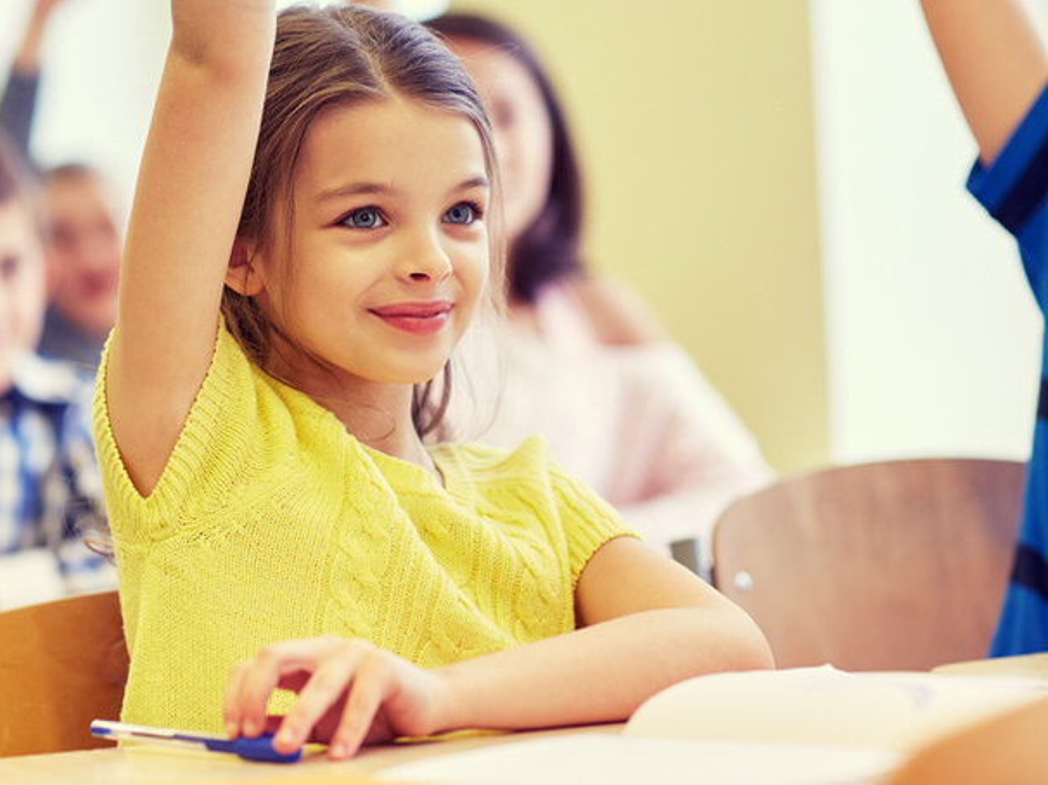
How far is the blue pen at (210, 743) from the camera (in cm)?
143.7
